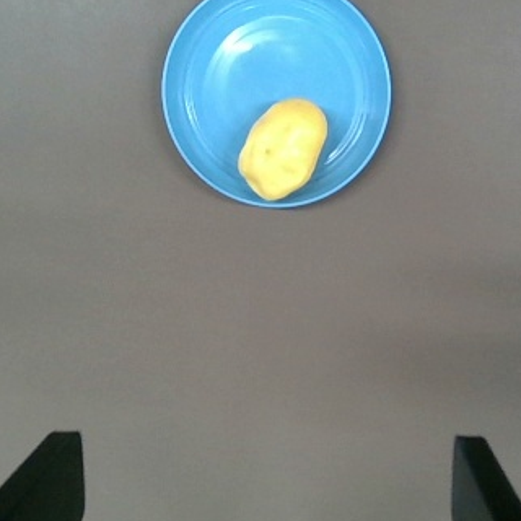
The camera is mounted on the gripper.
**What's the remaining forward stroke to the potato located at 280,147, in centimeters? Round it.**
38 centimeters

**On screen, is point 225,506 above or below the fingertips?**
Below

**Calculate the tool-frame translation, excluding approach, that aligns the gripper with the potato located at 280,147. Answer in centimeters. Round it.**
Left 1 centimeter; up 8 centimeters

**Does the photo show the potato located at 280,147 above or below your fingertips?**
Above

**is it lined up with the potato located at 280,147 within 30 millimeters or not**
No

